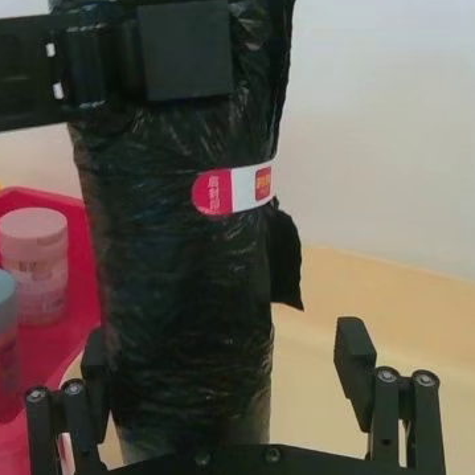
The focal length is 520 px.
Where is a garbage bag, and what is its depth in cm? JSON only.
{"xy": [189, 279], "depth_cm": 12.1}
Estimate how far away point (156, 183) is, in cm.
11.2
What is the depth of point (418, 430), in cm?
13.5
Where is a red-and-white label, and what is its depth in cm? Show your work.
Position in the image: (228, 191)
Endpoints: (230, 169), (236, 212)
Apparent size = √((236 − 230)² + (212 − 169)²) = 43 px
True size ≈ 1.0 cm
Depth = focal length × true size ÷ apparent size = 520 × 1.0 ÷ 43 = 12.1 cm
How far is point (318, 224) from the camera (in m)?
0.473
